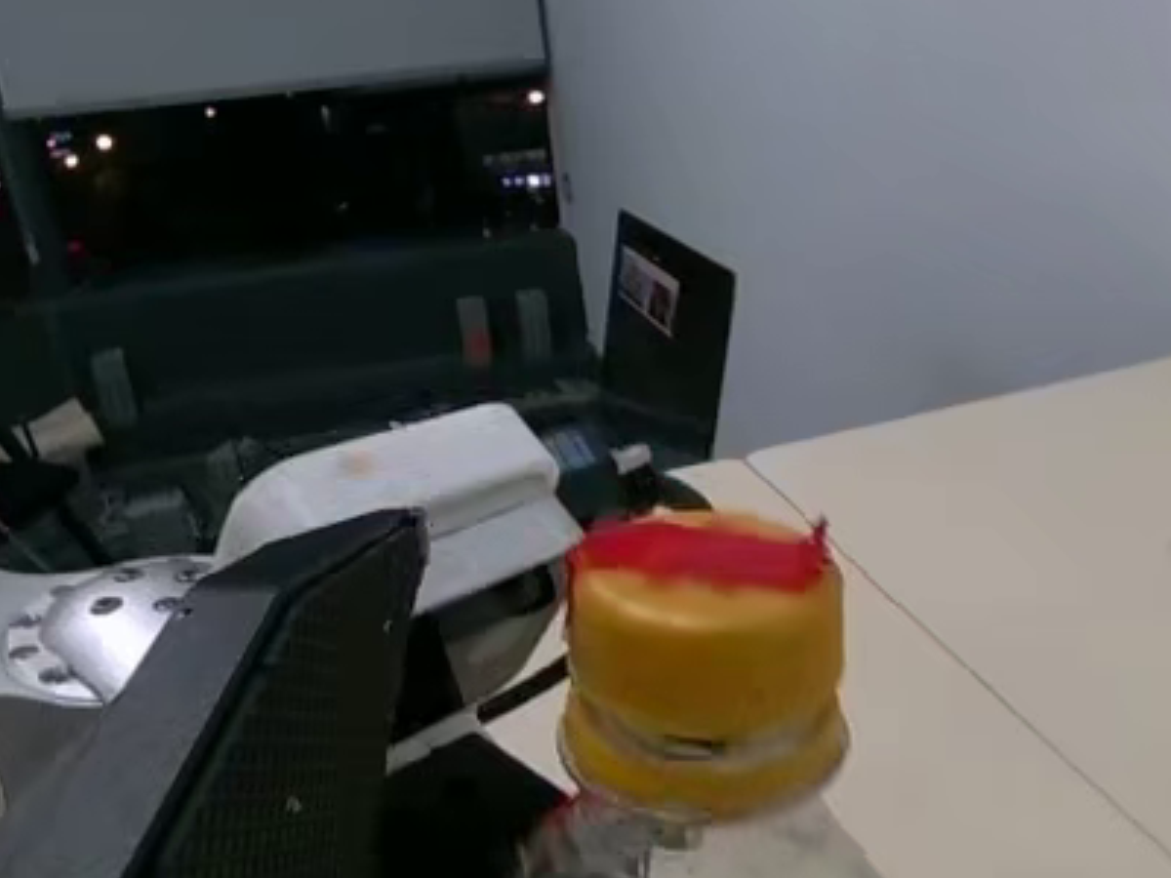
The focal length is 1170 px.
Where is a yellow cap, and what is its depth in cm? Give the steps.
Pixel: (701, 610)
Opposite edges: (572, 662), (841, 662)
Size in the image = 841 - 572 = 269 px
True size ≈ 2.5 cm
Distance from the camera = focal length × true size / size in the image = 1170 × 2.5 / 269 = 10.9 cm
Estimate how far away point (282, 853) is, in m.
0.071
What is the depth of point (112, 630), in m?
0.217
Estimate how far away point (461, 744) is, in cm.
20.2
